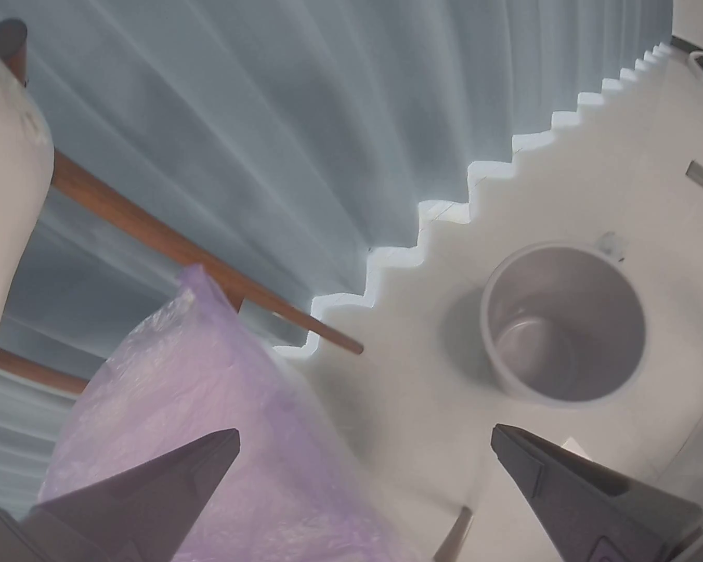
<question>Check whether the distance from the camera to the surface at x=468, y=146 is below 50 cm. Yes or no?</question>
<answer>no</answer>
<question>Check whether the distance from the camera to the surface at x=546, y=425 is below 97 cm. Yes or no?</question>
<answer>yes</answer>
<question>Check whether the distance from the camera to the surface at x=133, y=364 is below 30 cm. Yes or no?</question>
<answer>yes</answer>
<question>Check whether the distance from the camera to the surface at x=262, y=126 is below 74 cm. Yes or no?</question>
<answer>yes</answer>
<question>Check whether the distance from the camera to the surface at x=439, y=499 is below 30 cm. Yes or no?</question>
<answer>no</answer>
